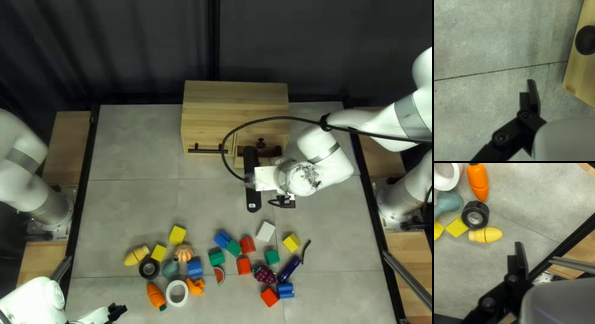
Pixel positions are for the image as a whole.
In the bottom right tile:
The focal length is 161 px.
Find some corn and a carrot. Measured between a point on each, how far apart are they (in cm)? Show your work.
Corn: pixel (486, 235), depth: about 36.2 cm
Carrot: pixel (478, 181), depth: about 28.0 cm
Offset across the image: about 8.9 cm
Depth offset = 36.2 - 28.0 = 8.2 cm
Total distance = sqrt(offset across the image^2 + depth offset^2) = sqrt(8.9^2 + 8.2^2) = 12.1 cm
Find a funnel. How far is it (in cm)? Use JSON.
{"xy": [447, 203], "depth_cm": 32.0}
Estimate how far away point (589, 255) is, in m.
0.439
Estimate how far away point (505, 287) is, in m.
0.105
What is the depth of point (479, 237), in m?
0.365
